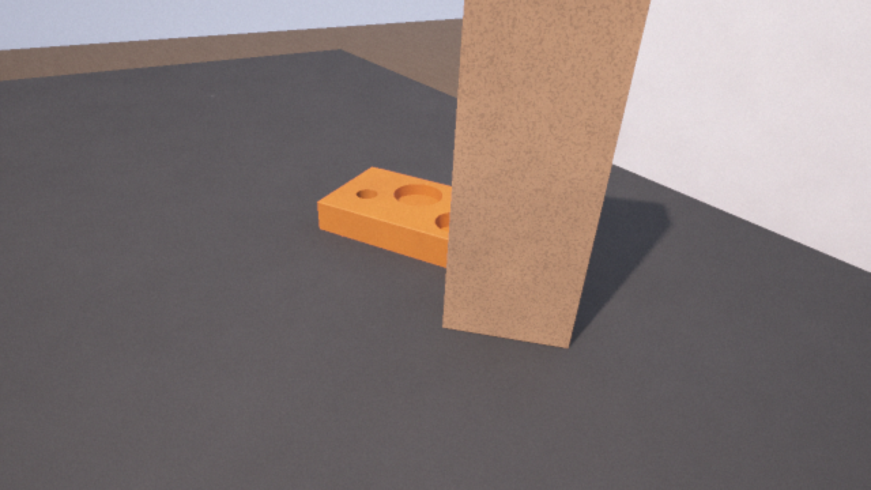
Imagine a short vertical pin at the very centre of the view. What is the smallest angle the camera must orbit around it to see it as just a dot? 58°
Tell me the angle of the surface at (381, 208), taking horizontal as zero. 0°
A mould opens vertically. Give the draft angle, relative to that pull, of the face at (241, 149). 90°
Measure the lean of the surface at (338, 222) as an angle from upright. 0°
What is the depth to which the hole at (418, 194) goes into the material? 6 mm
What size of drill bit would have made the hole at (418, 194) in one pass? 26 mm
